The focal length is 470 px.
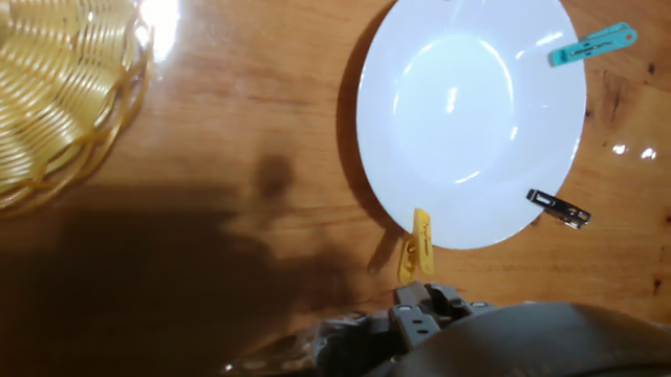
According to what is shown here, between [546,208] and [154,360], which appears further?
[546,208]

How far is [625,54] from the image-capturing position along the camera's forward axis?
44.0 cm

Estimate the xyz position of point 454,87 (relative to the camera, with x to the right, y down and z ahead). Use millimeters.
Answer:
(85, -80, 363)

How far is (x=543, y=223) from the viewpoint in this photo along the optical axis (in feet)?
1.434

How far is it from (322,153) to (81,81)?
153mm

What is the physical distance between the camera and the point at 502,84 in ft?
1.241

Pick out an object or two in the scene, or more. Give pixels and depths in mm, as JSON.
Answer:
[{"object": "peg-rimmed white plate", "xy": [473, 119], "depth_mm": 375}, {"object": "wicker basket", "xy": [58, 89], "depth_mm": 252}, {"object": "clamp", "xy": [416, 244], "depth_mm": 325}]

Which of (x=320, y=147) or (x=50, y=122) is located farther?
(x=320, y=147)

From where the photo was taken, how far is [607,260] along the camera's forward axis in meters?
0.482

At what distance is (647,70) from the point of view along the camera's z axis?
455 millimetres

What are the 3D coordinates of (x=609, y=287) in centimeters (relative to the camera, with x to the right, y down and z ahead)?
(27.5, 9.9, 49.1)

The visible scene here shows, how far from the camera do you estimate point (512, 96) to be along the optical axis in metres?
0.383

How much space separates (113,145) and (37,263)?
81mm

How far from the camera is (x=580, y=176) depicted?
445 millimetres

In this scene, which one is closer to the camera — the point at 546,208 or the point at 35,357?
the point at 35,357

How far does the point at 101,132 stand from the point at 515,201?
298 millimetres

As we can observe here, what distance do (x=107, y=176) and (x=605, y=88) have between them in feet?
1.375

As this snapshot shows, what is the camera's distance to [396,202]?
0.337 m
